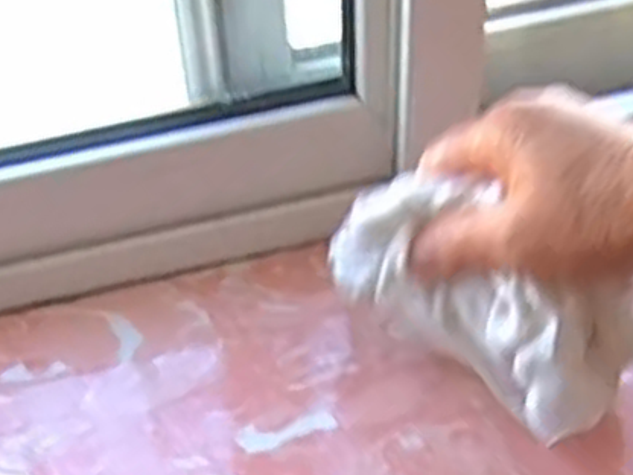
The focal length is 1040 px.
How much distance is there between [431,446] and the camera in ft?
1.457

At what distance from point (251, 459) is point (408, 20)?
0.688 feet

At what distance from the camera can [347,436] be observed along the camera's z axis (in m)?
0.451

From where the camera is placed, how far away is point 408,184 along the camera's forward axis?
44.4 cm

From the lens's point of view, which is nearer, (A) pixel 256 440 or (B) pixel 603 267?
(B) pixel 603 267

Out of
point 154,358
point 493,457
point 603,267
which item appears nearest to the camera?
point 603,267

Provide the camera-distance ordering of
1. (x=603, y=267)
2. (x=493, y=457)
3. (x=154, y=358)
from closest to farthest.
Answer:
(x=603, y=267) → (x=493, y=457) → (x=154, y=358)

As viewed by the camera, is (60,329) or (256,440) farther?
(60,329)

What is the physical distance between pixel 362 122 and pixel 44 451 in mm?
223

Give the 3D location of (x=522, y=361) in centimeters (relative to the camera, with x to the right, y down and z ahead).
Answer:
(8.1, 4.9, 41.3)

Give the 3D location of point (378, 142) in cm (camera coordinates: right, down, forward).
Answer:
(3.1, -4.8, 53.4)

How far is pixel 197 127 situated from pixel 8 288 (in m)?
0.126

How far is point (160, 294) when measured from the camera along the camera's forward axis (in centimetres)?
52.6

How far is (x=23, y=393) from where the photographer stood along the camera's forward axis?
47.5 cm

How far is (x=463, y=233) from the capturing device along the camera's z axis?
413 millimetres

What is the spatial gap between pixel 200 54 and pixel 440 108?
0.401 ft

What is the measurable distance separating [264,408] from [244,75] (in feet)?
0.565

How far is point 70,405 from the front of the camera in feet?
1.540

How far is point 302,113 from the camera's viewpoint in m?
0.527

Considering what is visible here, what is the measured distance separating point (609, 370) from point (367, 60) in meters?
0.189

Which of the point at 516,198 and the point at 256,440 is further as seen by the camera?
the point at 256,440

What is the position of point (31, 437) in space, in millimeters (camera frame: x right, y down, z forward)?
(-127, 89, 456)

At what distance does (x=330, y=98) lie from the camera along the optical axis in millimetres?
524
